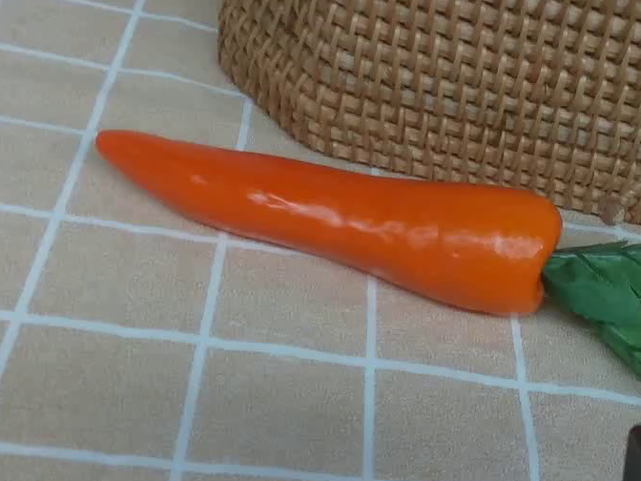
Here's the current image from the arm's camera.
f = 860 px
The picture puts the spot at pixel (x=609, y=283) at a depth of 29 cm.
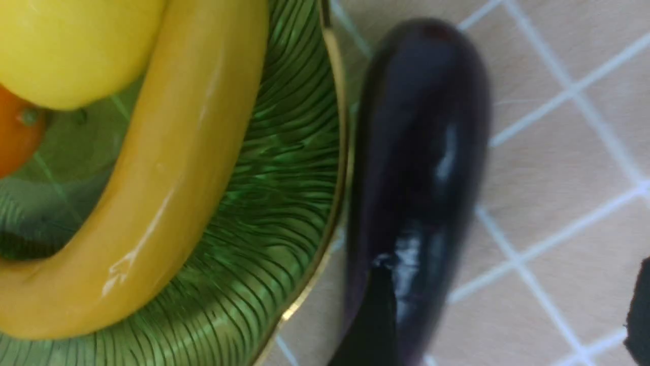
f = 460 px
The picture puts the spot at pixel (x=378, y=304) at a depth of 9 cm.
